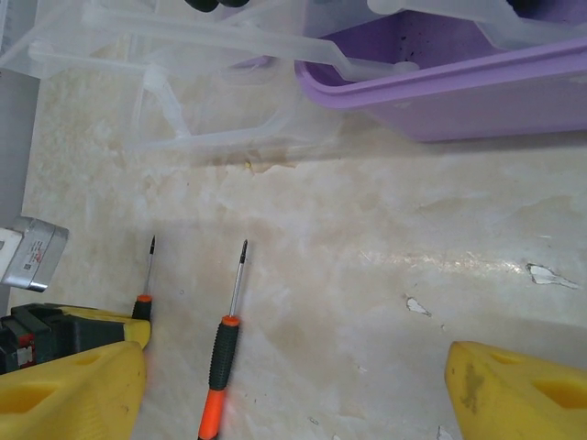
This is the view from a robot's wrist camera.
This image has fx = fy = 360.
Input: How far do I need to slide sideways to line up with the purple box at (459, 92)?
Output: 0.044m to the right
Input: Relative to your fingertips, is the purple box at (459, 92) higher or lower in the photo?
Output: higher
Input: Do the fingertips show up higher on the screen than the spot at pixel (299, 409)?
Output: yes
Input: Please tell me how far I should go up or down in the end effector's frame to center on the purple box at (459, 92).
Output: 0.063m up
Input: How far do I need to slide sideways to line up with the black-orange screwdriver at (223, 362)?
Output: 0.044m to the left
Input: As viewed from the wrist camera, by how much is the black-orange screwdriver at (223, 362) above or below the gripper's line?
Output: 0.103m down
